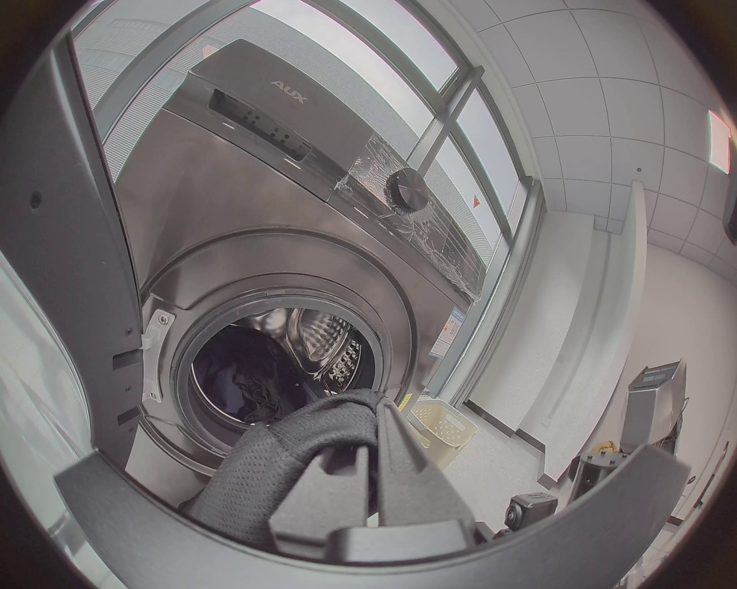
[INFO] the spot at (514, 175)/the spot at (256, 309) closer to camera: the spot at (256, 309)
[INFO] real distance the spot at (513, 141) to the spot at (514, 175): 40.5 centimetres
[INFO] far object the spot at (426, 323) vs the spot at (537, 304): the spot at (537, 304)
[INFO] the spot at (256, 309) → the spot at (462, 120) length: 190.9 centimetres
